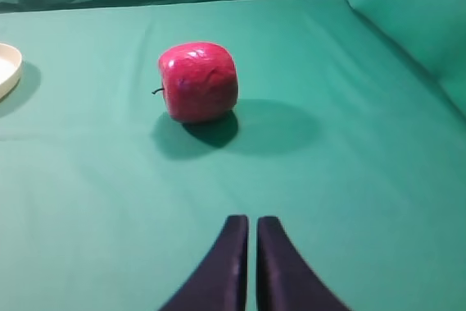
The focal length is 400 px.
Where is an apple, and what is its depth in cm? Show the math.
Location: (199, 89)
Endpoints: (196, 42), (196, 122)
Size in the image = 122 - 42 = 80 px
Real size ≈ 7.5 cm
Distance = focal length * real size / size in the image = 400 * 7.5 / 80 = 37.5 cm
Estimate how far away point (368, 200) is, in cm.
31.0
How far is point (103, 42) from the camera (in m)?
0.569
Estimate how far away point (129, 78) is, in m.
0.481
